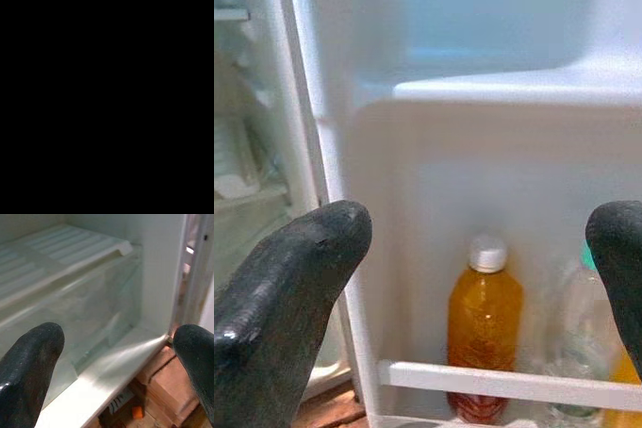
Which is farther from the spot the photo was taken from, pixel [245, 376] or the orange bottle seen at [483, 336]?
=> the orange bottle seen at [483, 336]
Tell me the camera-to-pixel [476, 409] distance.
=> 31.7 centimeters
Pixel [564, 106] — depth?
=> 18.4 centimeters
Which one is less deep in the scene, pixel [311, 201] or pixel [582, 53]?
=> pixel [582, 53]
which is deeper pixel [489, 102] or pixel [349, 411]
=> pixel [349, 411]
